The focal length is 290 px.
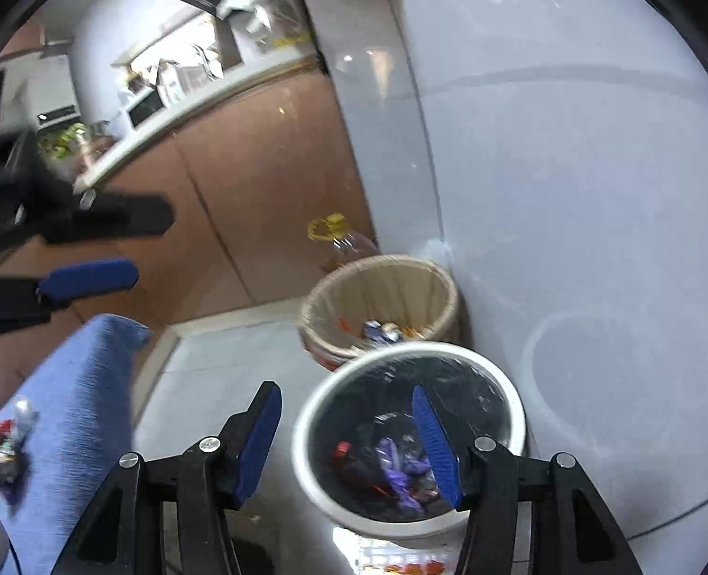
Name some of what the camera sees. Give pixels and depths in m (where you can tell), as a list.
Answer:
- oil bottle (343, 241): 0.706 m
- beige-lined bin (442, 293)
- blue cloth (83, 397)
- blister pack (399, 567)
- black liner (352, 427): 0.358 m
- purple wrapper (399, 468): 0.370 m

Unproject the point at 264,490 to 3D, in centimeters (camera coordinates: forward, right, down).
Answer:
(50.2, -19.6, 43.8)

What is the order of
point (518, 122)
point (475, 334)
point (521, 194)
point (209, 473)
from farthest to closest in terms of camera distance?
point (475, 334) → point (521, 194) → point (518, 122) → point (209, 473)

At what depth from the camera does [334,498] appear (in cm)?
22.0

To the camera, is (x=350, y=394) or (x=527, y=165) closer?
(x=527, y=165)

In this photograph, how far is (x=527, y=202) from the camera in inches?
7.62

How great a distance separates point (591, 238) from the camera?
12.1cm

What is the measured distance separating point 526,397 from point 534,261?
5.90 inches

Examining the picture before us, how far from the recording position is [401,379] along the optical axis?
38.1cm

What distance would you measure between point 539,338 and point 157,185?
37.89 inches

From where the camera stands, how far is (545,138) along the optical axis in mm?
137

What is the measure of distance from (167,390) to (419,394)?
1.05 metres

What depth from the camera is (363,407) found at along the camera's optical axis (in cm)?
37.3

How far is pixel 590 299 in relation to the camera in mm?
132

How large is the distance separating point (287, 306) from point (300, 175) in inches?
17.30

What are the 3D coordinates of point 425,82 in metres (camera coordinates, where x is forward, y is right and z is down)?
(0.362, 0.111, -0.323)

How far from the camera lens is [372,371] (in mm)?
375

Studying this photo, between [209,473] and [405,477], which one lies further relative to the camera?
[405,477]
